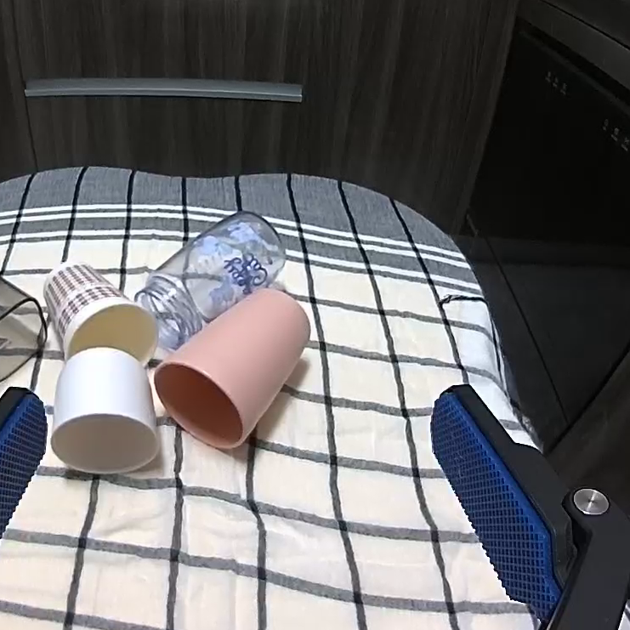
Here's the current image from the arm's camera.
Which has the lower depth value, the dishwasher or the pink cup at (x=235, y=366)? The pink cup
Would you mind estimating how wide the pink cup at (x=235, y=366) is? About 65mm
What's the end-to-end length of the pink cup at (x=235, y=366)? About 121mm
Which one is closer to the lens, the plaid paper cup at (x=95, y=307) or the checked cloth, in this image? The checked cloth
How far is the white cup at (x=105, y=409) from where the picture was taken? About 284mm
